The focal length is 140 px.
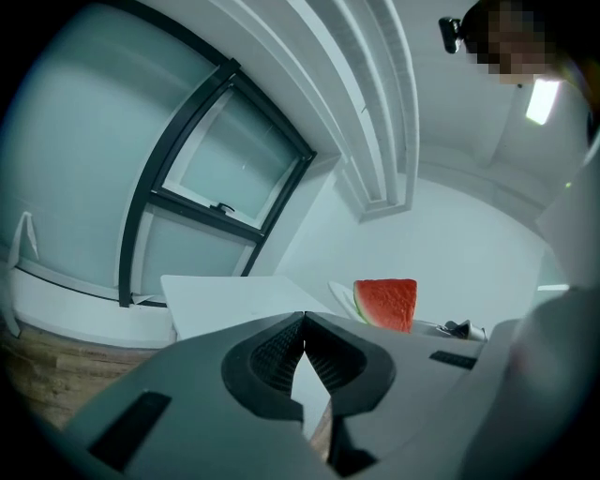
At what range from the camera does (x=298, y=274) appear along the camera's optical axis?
4.208ft

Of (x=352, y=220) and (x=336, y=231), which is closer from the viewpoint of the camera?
(x=336, y=231)

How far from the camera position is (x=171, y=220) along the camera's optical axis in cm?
69.7

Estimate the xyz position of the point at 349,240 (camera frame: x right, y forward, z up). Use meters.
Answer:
(0.609, 1.759, 0.006)

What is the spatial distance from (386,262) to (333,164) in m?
1.175

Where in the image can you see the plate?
[342, 295]

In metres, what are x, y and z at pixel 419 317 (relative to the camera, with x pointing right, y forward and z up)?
(1.181, 1.072, -0.768)

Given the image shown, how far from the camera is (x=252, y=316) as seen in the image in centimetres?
45.5

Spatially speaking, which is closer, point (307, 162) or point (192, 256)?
point (192, 256)

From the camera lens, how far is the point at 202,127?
1.942 feet

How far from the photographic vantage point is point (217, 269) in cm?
105.6

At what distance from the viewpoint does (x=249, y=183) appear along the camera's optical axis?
3.159 feet

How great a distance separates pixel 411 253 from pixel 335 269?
904mm

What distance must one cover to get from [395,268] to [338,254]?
676mm

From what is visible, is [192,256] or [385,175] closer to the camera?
[192,256]

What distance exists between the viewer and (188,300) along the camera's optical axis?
0.348 metres

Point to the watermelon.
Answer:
[386,303]

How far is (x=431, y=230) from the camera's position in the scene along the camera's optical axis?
1236mm

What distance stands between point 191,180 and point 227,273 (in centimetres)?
78.7
